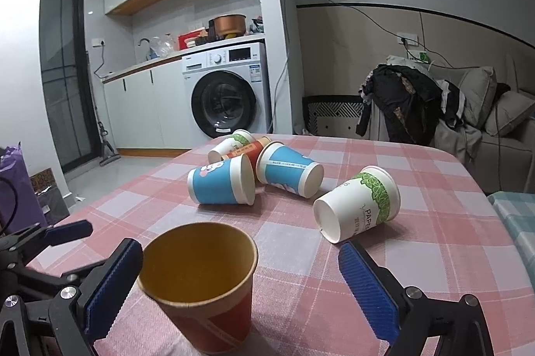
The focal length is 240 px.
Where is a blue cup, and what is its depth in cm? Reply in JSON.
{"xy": [282, 168], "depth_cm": 33.7}
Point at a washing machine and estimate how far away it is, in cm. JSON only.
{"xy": [226, 82], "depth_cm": 147.9}
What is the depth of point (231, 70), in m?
1.434
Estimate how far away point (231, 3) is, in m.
1.801
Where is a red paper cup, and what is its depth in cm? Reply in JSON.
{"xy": [198, 269], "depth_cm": 16.8}
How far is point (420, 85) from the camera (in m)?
0.876
